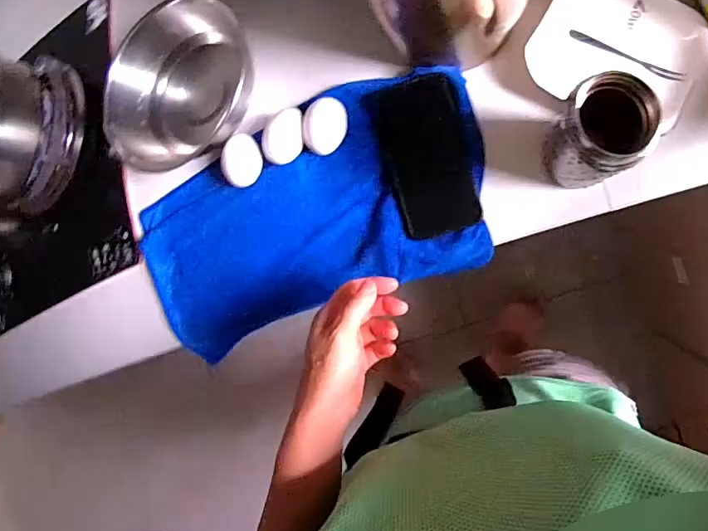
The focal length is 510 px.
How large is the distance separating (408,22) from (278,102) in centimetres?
18.7

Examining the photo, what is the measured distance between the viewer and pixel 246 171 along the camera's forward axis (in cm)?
52.3

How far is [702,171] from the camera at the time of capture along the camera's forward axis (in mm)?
420

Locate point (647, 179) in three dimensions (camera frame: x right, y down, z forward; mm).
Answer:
(284, -89, 440)

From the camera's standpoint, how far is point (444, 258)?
0.48 metres

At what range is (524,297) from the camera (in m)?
1.24

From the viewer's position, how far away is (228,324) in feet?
1.87

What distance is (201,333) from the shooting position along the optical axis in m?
0.58

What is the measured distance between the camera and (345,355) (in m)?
0.39

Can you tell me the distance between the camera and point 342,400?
1.292ft

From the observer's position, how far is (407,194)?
0.48 meters

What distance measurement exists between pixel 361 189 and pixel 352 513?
0.31 m

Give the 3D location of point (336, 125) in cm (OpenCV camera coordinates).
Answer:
(-2.2, -13.7, 49.6)

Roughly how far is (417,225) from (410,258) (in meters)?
0.03

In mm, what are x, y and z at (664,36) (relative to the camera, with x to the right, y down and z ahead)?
(290, -236, 401)
